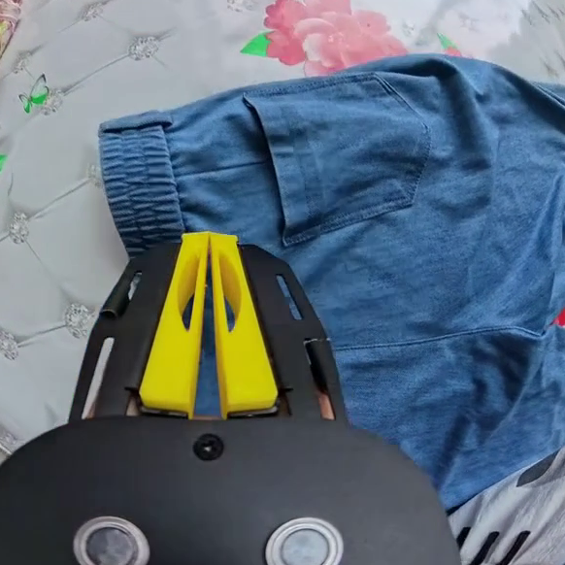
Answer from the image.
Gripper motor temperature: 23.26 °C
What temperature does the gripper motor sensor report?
23.26 °C

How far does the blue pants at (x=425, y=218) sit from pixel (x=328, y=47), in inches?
6.3 inches

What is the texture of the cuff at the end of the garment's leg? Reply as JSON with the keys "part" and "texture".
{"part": "cuff", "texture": "gathered and ribbed"}

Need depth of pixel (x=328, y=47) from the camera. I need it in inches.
6.9 inches

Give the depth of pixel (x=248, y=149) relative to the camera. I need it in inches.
6.2 inches

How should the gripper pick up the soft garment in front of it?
Pinch a fold of fabric gently

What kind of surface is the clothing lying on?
It is lying on a light-coloured cover printed with flowers.

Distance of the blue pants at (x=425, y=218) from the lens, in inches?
7.6 inches

